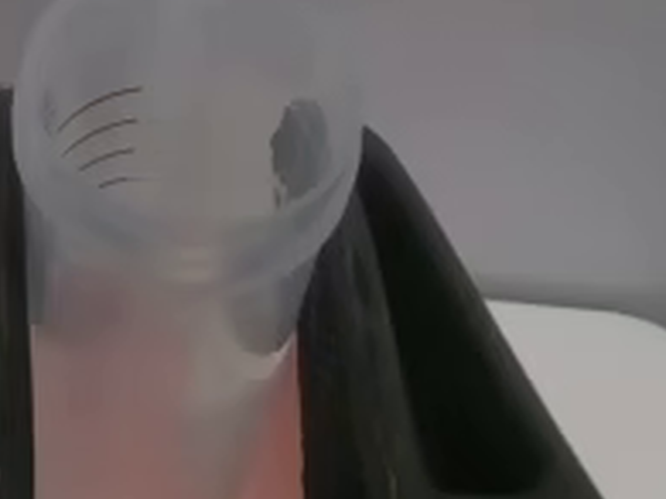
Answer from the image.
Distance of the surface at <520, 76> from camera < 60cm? Yep
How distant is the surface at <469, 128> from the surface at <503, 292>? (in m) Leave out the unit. 0.070
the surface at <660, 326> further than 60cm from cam Nope
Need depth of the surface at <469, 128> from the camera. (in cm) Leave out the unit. 29.7
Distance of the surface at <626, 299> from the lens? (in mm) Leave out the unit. 355
